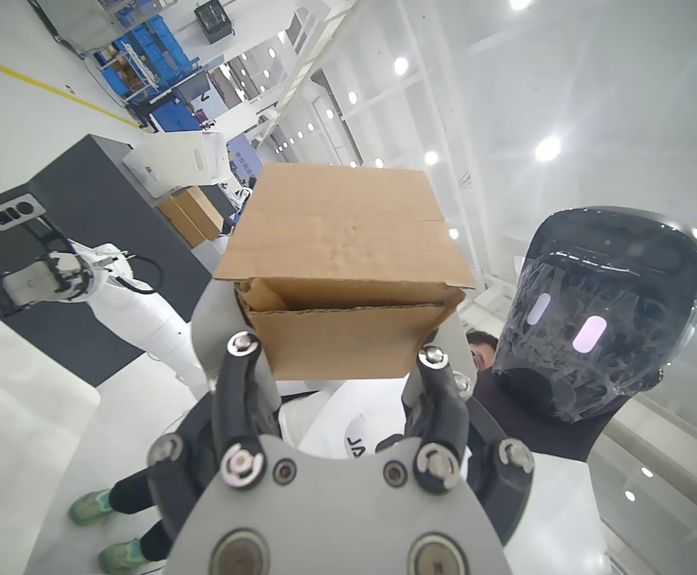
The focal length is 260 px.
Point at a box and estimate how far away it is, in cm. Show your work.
Position in the image: (342, 264)
Opposite edges: (215, 272), (469, 269)
Span in pixels = √((469 - 215)² + (272 - 269)²) = 254 px
Real span ≈ 8.3 cm
Distance = focal length × real span / span in pixels = 260 × 8.3 / 254 = 8.5 cm
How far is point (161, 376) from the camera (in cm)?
175.9
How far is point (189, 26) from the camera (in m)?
5.099
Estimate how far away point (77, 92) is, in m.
3.143
